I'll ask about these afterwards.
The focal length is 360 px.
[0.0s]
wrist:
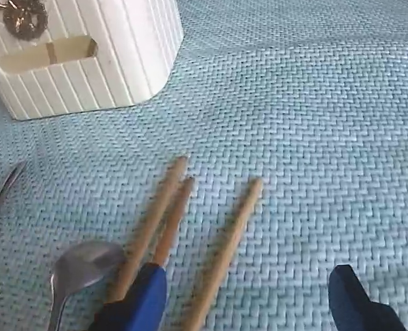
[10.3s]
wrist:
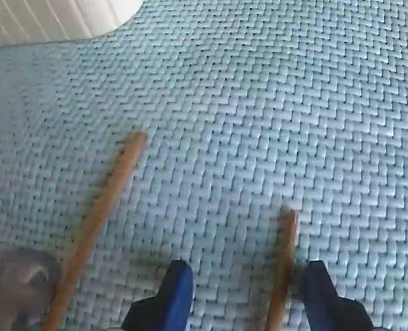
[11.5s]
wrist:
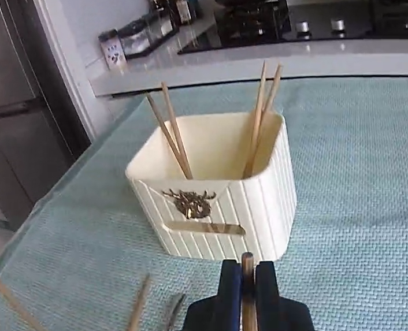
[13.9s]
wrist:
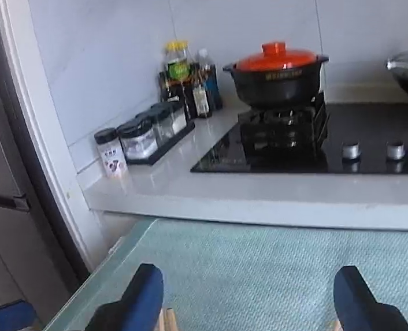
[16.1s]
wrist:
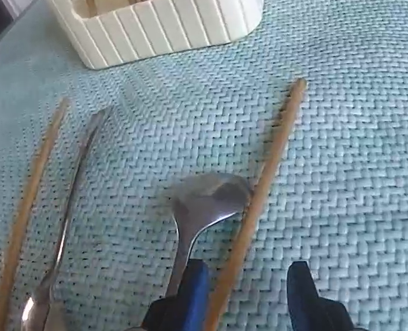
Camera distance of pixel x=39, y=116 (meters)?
Close to 0.277 m.
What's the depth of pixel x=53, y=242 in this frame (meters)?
That's 0.186 m.
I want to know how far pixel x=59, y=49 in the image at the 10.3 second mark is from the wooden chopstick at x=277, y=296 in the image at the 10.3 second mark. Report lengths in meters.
Just about 0.172 m.
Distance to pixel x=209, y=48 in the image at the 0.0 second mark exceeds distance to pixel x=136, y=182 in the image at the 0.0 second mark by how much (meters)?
Depth difference is 0.098 m.
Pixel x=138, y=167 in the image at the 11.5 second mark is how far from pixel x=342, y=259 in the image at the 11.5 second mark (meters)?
The distance is about 0.249 m.
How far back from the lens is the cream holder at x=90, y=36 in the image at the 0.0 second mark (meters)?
I'd estimate 0.221 m.
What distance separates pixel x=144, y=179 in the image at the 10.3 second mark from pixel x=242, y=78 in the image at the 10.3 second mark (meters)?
Looks like 0.063 m.
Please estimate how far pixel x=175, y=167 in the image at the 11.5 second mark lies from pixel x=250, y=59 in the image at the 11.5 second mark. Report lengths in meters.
They're about 0.415 m apart.
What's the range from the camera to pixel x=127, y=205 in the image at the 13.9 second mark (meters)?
Close to 0.754 m.
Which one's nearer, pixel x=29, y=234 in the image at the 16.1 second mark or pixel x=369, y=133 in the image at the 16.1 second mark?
pixel x=369, y=133 in the image at the 16.1 second mark
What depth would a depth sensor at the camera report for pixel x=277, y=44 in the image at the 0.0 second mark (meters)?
0.293 m or so.
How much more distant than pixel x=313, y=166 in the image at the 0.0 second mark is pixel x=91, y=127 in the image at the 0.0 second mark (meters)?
0.066 m behind.
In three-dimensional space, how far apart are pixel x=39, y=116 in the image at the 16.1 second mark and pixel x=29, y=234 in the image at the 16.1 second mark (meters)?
Looks like 0.119 m.
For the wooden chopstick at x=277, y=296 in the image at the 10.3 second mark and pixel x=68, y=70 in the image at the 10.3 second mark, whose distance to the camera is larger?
Pixel x=68, y=70 in the image at the 10.3 second mark is further.
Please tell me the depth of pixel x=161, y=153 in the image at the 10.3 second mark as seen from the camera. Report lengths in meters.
Close to 0.148 m.
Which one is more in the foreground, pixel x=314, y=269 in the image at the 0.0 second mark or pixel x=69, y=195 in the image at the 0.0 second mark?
Pixel x=314, y=269 in the image at the 0.0 second mark is closer.
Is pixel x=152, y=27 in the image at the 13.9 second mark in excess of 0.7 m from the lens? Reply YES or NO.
YES
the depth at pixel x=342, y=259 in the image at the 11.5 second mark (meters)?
I'd estimate 0.357 m.
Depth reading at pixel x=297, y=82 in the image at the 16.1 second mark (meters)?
I'd estimate 0.194 m.
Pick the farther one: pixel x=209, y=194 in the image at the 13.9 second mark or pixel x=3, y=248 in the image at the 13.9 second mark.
My answer is pixel x=3, y=248 in the image at the 13.9 second mark.
